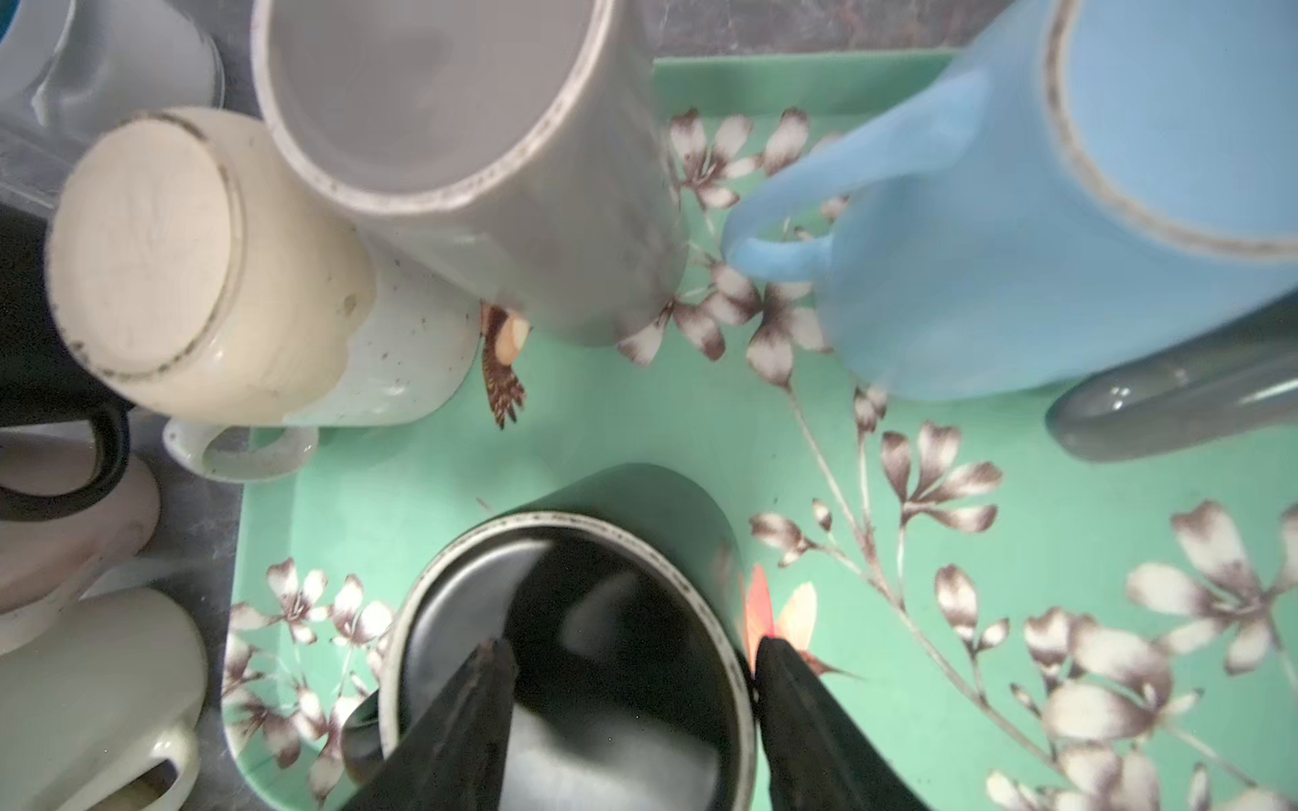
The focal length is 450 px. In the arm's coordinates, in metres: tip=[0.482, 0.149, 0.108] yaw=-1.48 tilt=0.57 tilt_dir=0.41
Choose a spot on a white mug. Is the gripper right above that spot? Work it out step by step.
White mug: at (101, 691)
Where the gripper would land: (630, 662)
Gap right in the image ≈ -0.233 m
Gap up in the image ≈ -0.052 m
Image right, in the arm's axes = (cos(yaw), sin(yaw)) = (cos(-1.48), sin(-1.48)) = (0.091, -0.996)
Image up, in the arm's axes = (-sin(yaw), cos(yaw)) = (0.996, 0.091)
Move = gap right × image right + gap up × image up = -0.233 × (0.091, -0.996) + (-0.052) × (0.996, 0.091) = (-0.073, 0.227) m
Target = tip + move = (0.482, 0.149) + (-0.073, 0.227) = (0.409, 0.376) m
Length of the move = √((-0.073)² + 0.227²) = 0.238 m
Lined up (within 0.02 m)? 0.238 ≥ 0.02, so no
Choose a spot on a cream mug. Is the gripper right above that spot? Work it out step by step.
Cream mug: at (227, 302)
Where the gripper would land: (630, 662)
Gap right in the image ≈ -0.101 m
Gap up in the image ≈ 0.077 m
Image right, in the arm's axes = (cos(yaw), sin(yaw)) = (cos(-1.48), sin(-1.48)) = (0.091, -0.996)
Image up, in the arm's axes = (-sin(yaw), cos(yaw)) = (0.996, 0.091)
Move = gap right × image right + gap up × image up = -0.101 × (0.091, -0.996) + 0.077 × (0.996, 0.091) = (0.068, 0.108) m
Target = tip + move = (0.482, 0.149) + (0.068, 0.108) = (0.550, 0.257) m
Length of the move = √(0.068² + 0.108²) = 0.128 m
Lined up (within 0.02 m)? 0.128 ≥ 0.02, so no
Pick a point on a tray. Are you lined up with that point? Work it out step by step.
Tray: at (1056, 542)
Where the gripper would land: (630, 662)
Gap right in the image ≈ 0.133 m
Gap up in the image ≈ 0.009 m
Image right, in the arm's axes = (cos(yaw), sin(yaw)) = (cos(-1.48), sin(-1.48)) = (0.091, -0.996)
Image up, in the arm's axes = (-sin(yaw), cos(yaw)) = (0.996, 0.091)
Move = gap right × image right + gap up × image up = 0.133 × (0.091, -0.996) + 0.009 × (0.996, 0.091) = (0.021, -0.132) m
Target = tip + move = (0.482, 0.149) + (0.021, -0.132) = (0.503, 0.017) m
Length of the move = √(0.021² + (-0.132)²) = 0.134 m
Lined up (within 0.02 m)? 0.134 ≥ 0.02, so no
